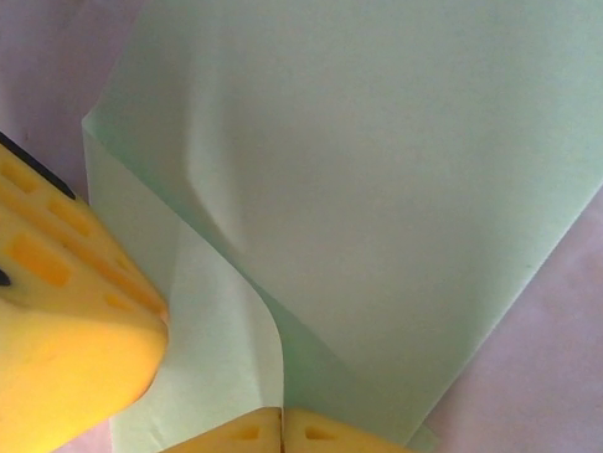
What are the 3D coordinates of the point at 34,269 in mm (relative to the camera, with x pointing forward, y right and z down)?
(73, -41, 7)

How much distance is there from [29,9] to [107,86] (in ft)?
0.117

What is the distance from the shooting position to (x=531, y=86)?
0.268 ft

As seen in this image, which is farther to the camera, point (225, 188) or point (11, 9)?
point (11, 9)

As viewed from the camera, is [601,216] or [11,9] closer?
[601,216]

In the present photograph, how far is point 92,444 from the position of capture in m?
0.110

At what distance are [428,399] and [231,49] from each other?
78 millimetres

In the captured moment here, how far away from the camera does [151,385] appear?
0.345 feet

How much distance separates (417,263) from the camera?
86 mm

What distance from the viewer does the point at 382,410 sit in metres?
0.087

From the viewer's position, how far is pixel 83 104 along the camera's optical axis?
0.116 m

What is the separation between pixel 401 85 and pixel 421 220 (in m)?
0.024

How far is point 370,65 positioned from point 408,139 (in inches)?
0.63

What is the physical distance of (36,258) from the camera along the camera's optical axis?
0.073 metres

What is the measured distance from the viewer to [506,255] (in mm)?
81

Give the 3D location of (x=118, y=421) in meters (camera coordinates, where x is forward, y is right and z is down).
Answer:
(0.108, -0.042, 0.045)

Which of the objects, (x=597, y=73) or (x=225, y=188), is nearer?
(x=597, y=73)
